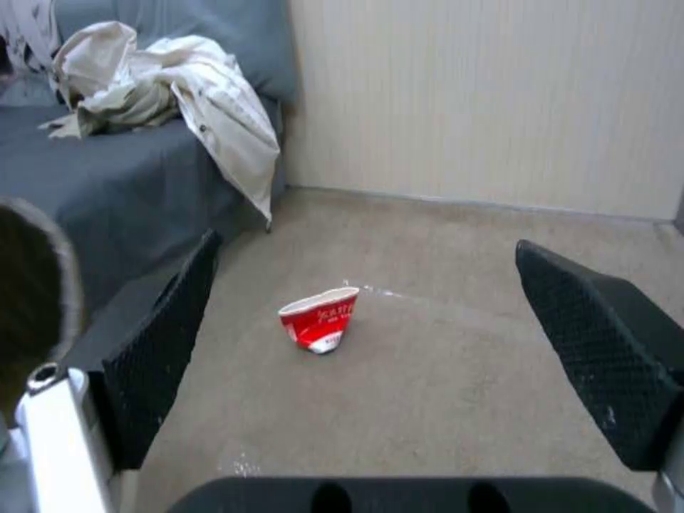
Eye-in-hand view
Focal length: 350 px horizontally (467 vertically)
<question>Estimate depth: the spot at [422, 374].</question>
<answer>62 centimeters.</answer>
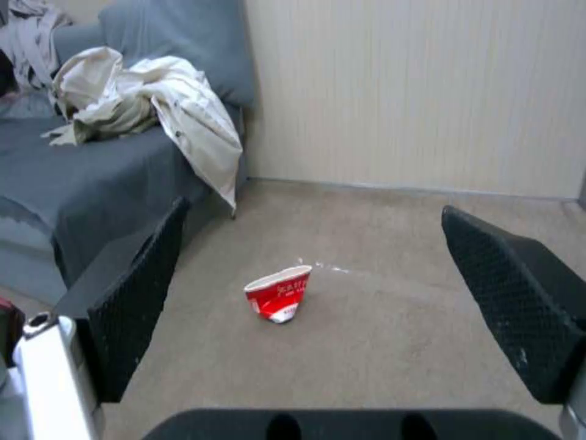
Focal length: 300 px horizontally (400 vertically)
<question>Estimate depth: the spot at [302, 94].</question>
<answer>112 centimeters.</answer>
